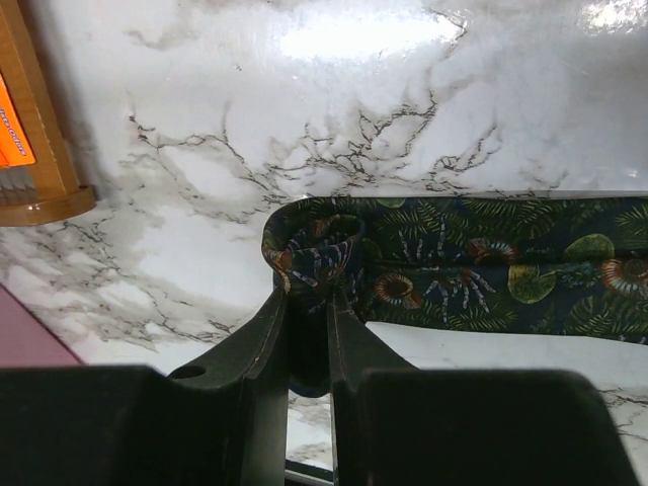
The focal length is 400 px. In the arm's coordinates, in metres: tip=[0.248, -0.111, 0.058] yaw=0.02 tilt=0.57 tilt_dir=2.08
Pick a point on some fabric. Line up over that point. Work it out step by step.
Fabric: pixel (456, 263)
Where the gripper would land: (342, 252)
Offset right in the image ≈ 0.052 m
Offset up in the image ≈ 0.003 m
Image right, in the arm's axes = (cos(yaw), sin(yaw)) = (cos(0.02), sin(0.02)) = (1.000, 0.020)
Image up, in the arm's axes = (-sin(yaw), cos(yaw)) = (-0.020, 1.000)
Move = offset right * image right + offset up * image up = 0.052 * (1.000, 0.020) + 0.003 * (-0.020, 1.000) = (0.052, 0.004) m
New position = tip + move = (0.248, -0.111) + (0.052, 0.004) = (0.300, -0.107) m
Length of the move = sqrt(0.052^2 + 0.004^2) = 0.052 m
Lined up before moving (within 0.02 m)? 0.052 >= 0.02, so no
